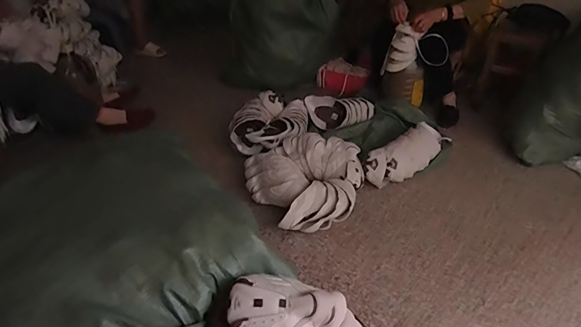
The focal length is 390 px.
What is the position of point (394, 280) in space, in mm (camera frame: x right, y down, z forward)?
(286, 321, 1076)

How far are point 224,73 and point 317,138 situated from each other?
0.714 meters

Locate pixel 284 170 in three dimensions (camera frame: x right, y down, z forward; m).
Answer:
(-0.019, 0.022, 1.271)

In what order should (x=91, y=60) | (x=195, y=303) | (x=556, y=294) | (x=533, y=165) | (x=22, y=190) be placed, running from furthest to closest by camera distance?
(x=533, y=165) > (x=91, y=60) > (x=556, y=294) > (x=22, y=190) > (x=195, y=303)

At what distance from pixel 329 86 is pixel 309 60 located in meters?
0.181

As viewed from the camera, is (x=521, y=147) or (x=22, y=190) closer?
(x=22, y=190)

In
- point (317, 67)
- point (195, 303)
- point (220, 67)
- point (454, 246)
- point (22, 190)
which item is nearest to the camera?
point (195, 303)

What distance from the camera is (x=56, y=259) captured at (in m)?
0.714

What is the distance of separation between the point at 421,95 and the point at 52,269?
1590mm

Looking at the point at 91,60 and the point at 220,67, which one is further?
the point at 220,67

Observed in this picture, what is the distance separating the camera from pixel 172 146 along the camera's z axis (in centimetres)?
109.1

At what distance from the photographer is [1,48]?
1.159 meters

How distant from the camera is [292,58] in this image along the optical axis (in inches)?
76.75

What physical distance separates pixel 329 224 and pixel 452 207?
1.442 ft

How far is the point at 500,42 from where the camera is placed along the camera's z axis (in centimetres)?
184.6

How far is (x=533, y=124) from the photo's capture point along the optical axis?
4.916ft

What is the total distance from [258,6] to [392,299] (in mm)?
1450

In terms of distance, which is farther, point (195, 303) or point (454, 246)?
point (454, 246)

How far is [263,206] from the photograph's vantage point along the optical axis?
129.0 centimetres

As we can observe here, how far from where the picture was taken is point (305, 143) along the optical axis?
1372mm

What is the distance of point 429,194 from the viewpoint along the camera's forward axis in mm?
1382

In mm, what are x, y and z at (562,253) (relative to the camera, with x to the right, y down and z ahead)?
(798, 264, 1148)

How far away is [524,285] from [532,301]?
0.049 m
